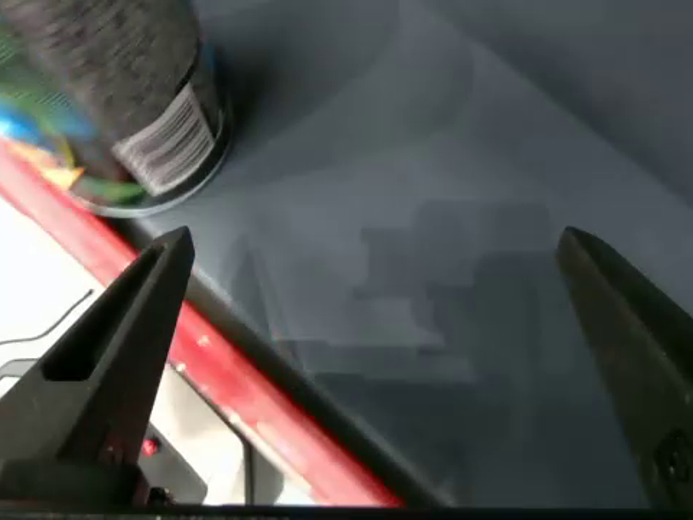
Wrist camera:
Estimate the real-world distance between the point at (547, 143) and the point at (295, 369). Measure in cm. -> 12.0 centimeters.
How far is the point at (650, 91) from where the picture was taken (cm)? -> 18.0 centimeters.
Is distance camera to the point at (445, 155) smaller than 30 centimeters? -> Yes.
